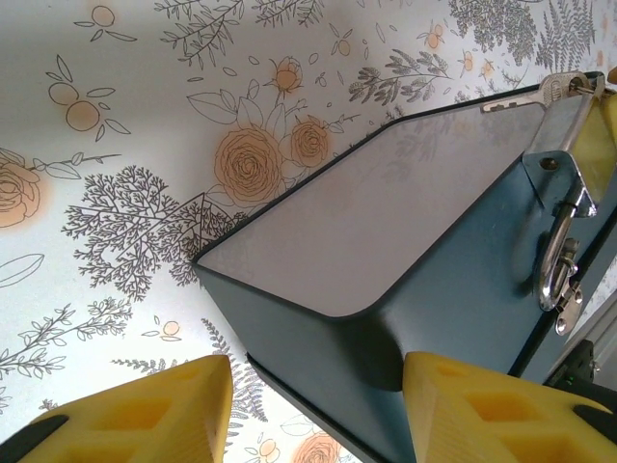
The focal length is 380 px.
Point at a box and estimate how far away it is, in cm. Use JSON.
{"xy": [386, 212], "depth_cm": 12.7}
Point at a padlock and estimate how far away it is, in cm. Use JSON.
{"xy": [557, 123], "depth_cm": 11.5}
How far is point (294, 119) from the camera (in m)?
0.21
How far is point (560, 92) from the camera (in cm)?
13.2
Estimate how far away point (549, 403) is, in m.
0.07
